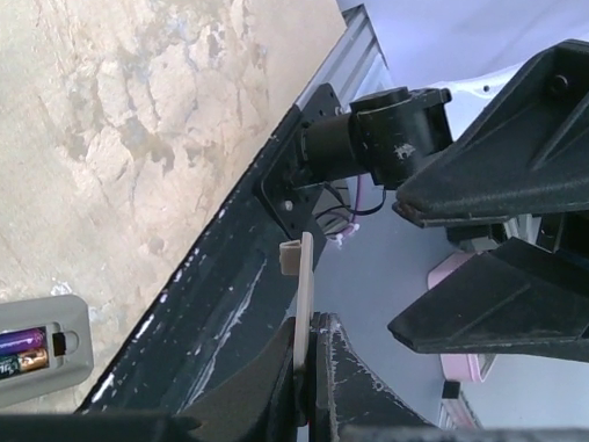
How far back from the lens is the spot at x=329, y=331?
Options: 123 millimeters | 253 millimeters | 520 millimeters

123 millimeters

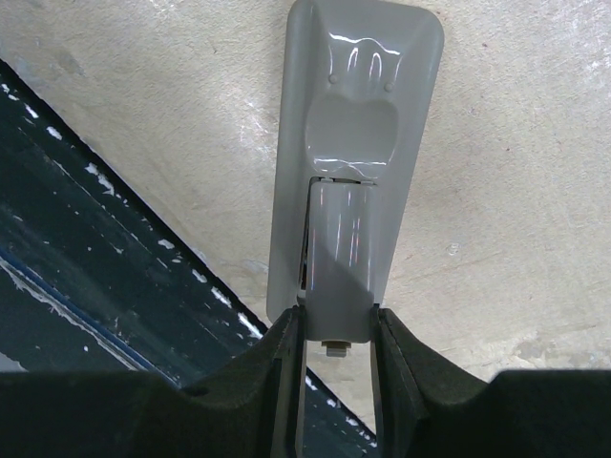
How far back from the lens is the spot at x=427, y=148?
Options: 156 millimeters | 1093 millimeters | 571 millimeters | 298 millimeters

156 millimeters

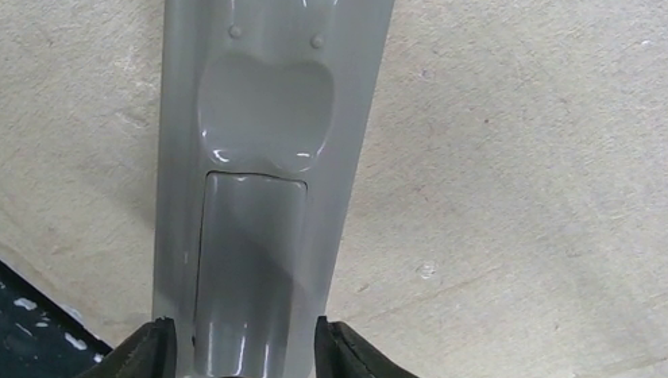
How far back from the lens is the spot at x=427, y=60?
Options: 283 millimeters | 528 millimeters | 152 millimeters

152 millimeters

